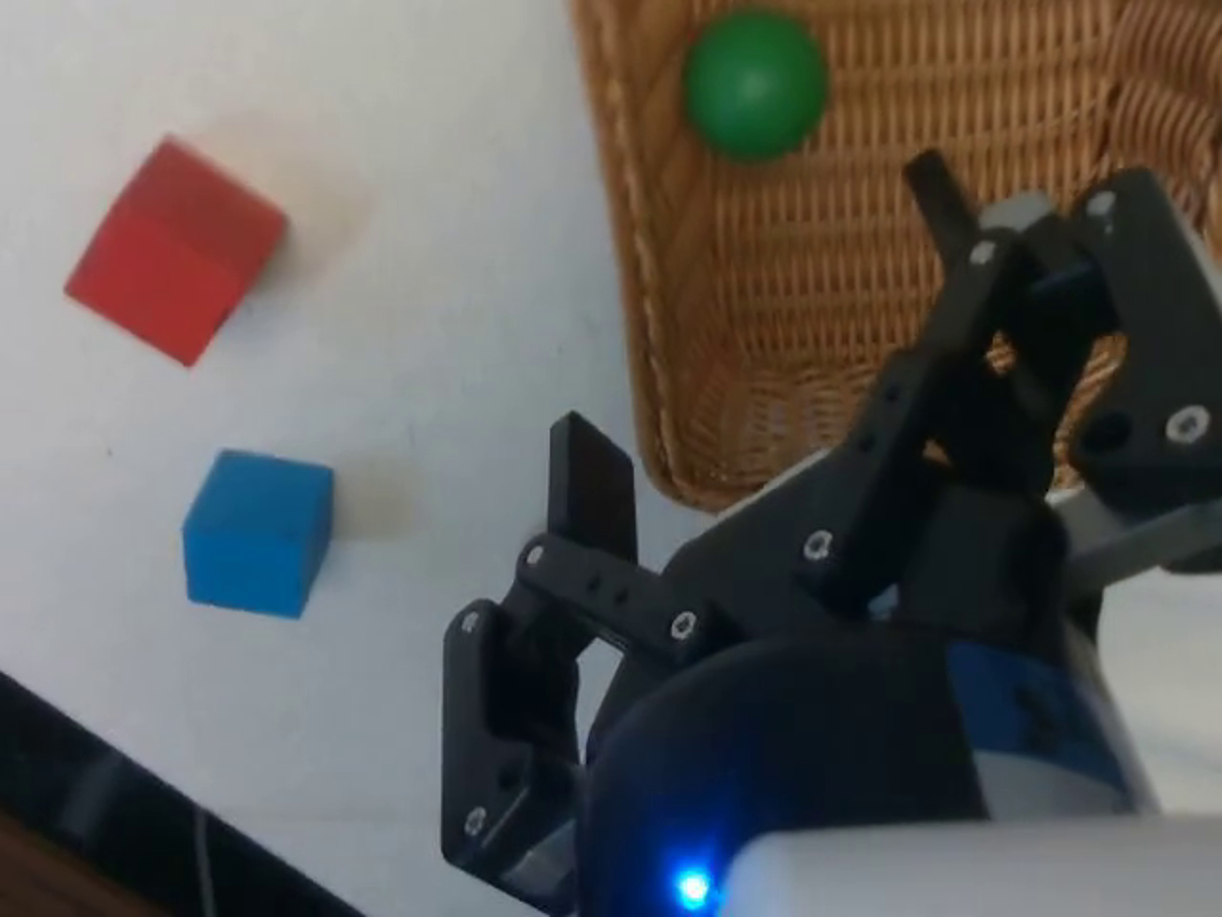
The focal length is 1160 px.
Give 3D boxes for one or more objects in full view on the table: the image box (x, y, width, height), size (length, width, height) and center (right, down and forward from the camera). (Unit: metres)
red cube: [67, 139, 219, 226], [0.049, 0.047, 0.049], [-0.152, -0.075, 0.419] m
blue cube: [183, 451, 151, 168], [0.053, 0.046, 0.050], [-0.150, 0.031, 0.509] m

